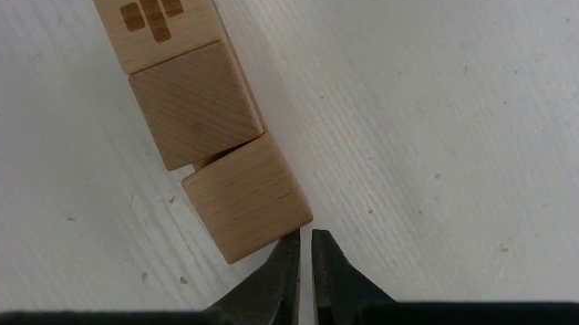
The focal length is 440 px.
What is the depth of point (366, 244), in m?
0.176
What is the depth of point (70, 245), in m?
0.167
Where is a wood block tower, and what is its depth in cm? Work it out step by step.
Location: (157, 13)
Opposite edges: (147, 123), (245, 78)
Apparent size = √((245 − 147)² + (123 − 78)²) = 108 px
Physical size ≈ 3.0 cm
Distance from the camera = focal length × physical size ÷ apparent size = 440 × 3.0 ÷ 108 = 12.2 cm
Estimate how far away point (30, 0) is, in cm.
15.6
